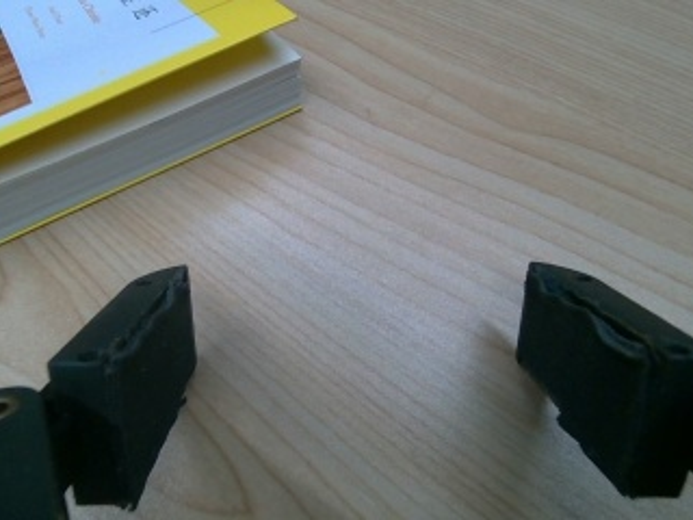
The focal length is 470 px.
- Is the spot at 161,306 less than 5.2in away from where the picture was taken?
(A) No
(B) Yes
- (B)
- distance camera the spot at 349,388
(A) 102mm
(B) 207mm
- (A)
